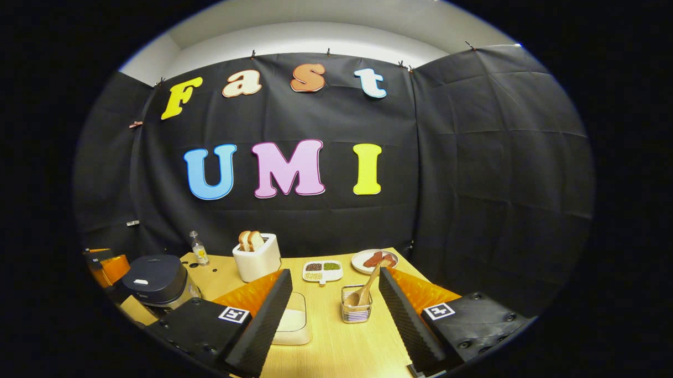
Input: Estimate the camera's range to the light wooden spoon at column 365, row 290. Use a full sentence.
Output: The distance between the lens and the light wooden spoon at column 365, row 290 is 38.6 cm.
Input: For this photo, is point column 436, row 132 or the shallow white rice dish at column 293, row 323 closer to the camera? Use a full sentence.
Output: Point column 436, row 132 and the shallow white rice dish at column 293, row 323 differ in depth, and the closer of them is the shallow white rice dish at column 293, row 323.
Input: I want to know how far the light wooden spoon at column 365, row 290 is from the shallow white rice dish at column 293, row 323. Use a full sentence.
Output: The segment joining the light wooden spoon at column 365, row 290 and the shallow white rice dish at column 293, row 323 has a length of 23.5 cm.
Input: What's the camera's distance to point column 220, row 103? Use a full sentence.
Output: Measured from the camera, point column 220, row 103 is 73.8 cm away.
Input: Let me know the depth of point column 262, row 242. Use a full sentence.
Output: In camera coordinates, point column 262, row 242 has a depth of 62.7 cm.
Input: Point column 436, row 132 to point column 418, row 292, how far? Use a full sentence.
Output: Taking depth into account, point column 436, row 132 and point column 418, row 292 are 110.4 cm apart.
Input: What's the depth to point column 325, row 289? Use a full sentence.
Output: Along the camera's viewing axis, point column 325, row 289 is 53.1 cm out.
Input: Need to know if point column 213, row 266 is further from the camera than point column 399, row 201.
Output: no
